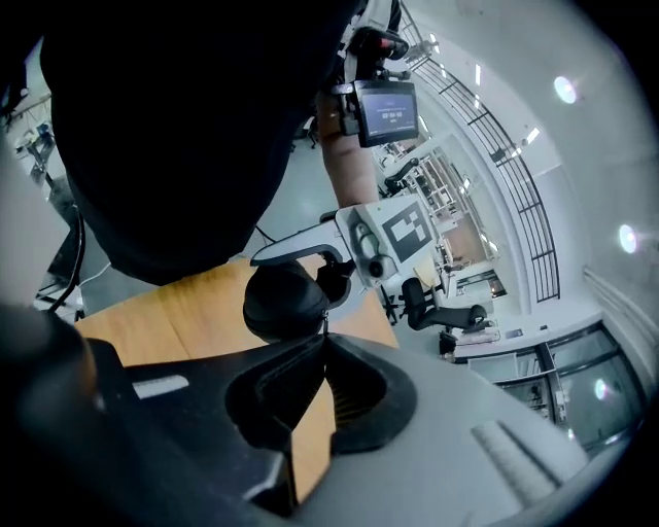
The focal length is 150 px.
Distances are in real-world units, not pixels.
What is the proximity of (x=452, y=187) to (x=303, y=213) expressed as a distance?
13.533 ft

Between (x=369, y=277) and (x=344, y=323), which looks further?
(x=344, y=323)

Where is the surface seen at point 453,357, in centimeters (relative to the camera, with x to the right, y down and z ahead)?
(294.2, 229.0, 266.0)

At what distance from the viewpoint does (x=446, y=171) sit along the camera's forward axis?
10.732 ft

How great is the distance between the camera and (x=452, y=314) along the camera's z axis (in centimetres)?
126.0

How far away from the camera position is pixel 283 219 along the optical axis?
5.451 ft

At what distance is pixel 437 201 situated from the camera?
363.9 cm

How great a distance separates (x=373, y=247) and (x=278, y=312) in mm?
115

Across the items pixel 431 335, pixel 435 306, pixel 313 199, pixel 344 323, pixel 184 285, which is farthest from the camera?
pixel 431 335

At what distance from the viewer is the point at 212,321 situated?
315 mm

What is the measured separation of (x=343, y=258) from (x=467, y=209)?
193.16 inches

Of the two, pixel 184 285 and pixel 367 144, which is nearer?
pixel 367 144

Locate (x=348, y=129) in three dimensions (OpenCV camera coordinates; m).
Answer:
(0.030, -0.172, 0.172)

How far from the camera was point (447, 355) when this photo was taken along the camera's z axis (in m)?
2.731

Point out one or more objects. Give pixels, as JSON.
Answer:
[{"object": "case", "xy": [283, 304]}]

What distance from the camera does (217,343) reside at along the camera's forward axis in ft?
1.000

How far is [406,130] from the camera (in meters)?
0.196

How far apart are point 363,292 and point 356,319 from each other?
49.5 centimetres
